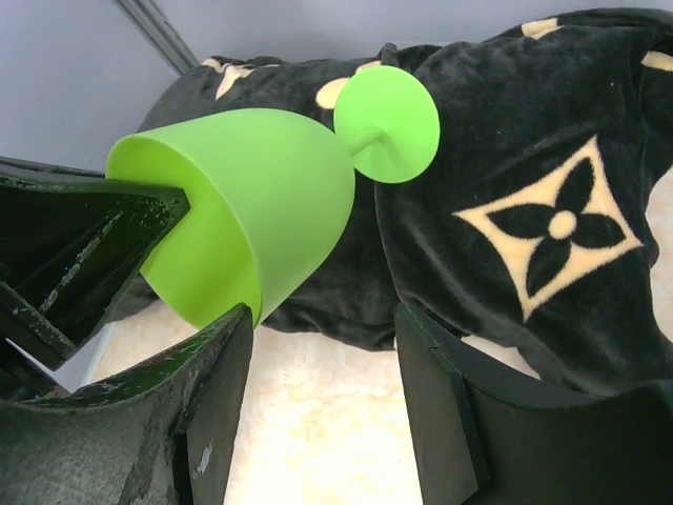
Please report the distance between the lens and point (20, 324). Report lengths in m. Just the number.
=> 0.123
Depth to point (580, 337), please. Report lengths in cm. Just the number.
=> 33.0
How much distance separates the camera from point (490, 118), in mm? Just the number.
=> 353
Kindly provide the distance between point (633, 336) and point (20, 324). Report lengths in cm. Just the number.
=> 38.6
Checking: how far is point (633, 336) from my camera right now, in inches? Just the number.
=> 12.6
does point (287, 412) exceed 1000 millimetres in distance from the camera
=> Nope
